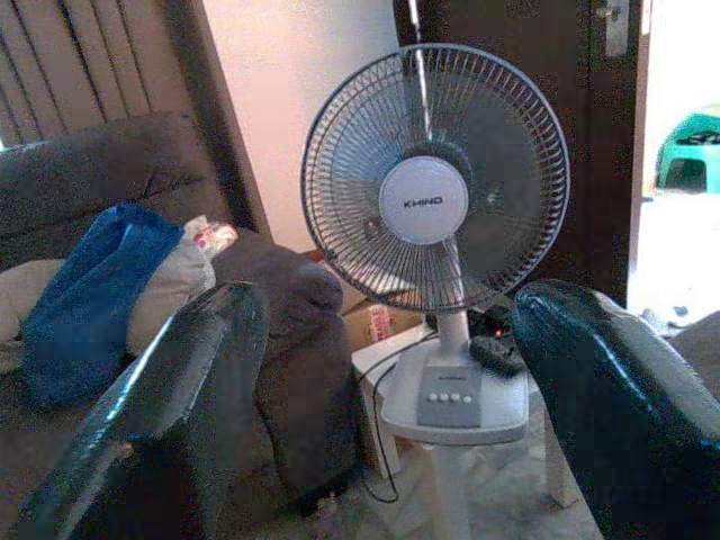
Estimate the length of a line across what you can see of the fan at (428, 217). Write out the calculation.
Physical size ≈ 56.4 cm
Edges: (390, 426), (460, 46)
Apparent size = √((460 - 390)² + (426 - 46)²) = 386 px
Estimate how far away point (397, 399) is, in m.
0.775
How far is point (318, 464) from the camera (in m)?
0.951
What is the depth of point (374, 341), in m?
1.045
